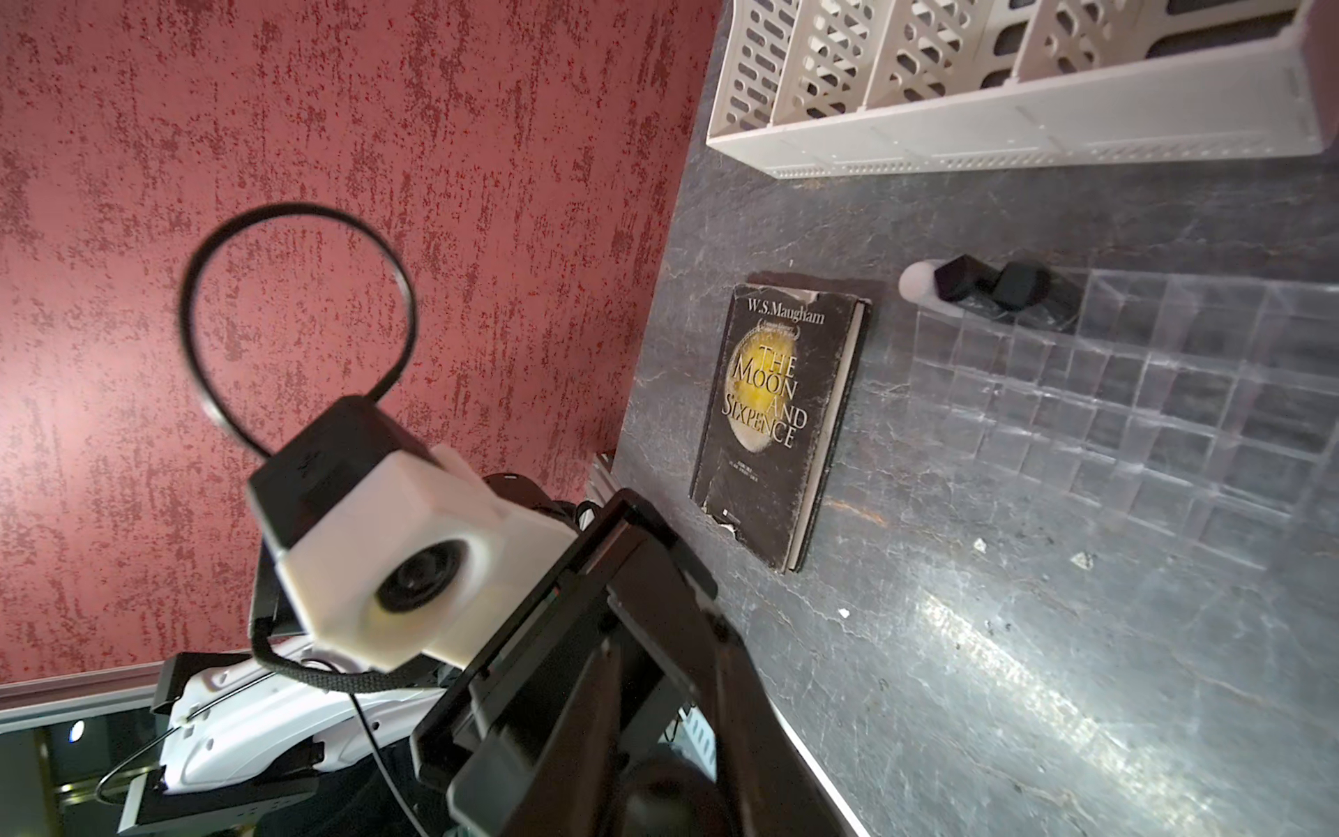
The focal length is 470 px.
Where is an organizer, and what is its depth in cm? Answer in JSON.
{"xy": [1169, 416], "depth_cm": 22.0}
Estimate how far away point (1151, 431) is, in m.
0.225
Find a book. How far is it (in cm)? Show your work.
Location: (792, 338)
Edge pixels: (743, 543), (803, 290)
Size in pixels = sqrt((803 - 743)**2 + (543 - 290)**2) = 260 px
Actual size ~ 21.3 cm
Depth = focal length * actual size / size in pixels = 470 * 21.3 / 260 = 38.5 cm
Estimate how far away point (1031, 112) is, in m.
0.216
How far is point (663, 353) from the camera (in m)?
0.606
